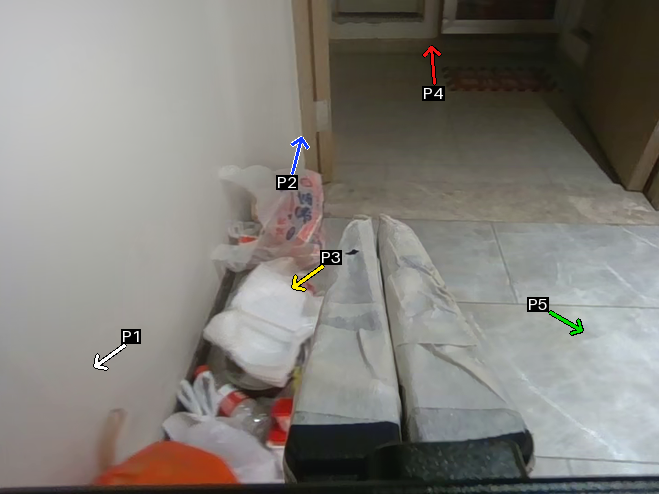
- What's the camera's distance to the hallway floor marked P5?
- 107.1 centimetres
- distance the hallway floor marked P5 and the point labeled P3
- 70.4 centimetres
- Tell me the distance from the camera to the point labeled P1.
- 61.9 centimetres
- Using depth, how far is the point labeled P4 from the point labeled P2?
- 194.5 centimetres
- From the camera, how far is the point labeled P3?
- 102.8 centimetres
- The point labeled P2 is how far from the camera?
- 135.6 centimetres
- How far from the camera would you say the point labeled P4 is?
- 288.1 centimetres
